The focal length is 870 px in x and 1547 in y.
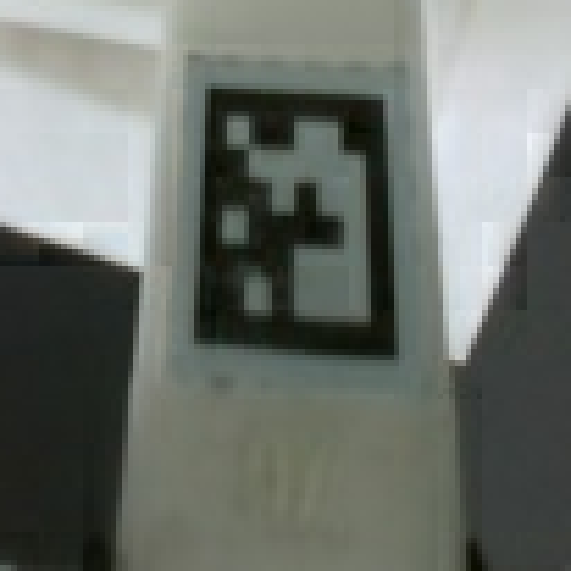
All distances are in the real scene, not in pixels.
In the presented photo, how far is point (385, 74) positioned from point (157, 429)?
3.3 cm

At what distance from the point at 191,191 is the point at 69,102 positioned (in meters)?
0.075

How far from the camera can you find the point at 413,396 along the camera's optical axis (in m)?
0.083

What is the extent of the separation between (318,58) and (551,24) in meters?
0.068

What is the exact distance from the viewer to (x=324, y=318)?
8.5 centimetres

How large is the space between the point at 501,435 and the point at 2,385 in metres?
0.130

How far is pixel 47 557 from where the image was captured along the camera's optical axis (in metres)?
0.251

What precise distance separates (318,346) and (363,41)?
0.86 inches

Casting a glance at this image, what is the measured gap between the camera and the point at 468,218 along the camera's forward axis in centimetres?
16.5

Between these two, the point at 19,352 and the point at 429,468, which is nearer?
the point at 429,468

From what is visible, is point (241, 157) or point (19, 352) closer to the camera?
point (241, 157)

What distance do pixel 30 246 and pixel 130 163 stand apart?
5.6 centimetres

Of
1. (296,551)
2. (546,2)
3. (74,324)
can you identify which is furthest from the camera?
(74,324)

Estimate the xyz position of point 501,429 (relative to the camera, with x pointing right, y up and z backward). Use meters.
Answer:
(0.056, -0.021, -0.235)

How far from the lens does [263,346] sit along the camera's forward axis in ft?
0.274

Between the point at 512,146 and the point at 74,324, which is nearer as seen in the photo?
the point at 512,146

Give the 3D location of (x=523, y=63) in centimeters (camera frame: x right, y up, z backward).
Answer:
(4.0, 2.1, -15.1)

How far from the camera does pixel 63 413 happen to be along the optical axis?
0.746 ft

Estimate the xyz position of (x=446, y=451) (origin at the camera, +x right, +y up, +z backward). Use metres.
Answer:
(0.015, -0.008, -0.082)

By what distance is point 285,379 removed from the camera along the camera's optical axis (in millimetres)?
83

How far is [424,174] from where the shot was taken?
9.1 cm

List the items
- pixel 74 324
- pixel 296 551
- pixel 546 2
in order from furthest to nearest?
pixel 74 324
pixel 546 2
pixel 296 551

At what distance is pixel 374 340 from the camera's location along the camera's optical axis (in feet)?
0.277
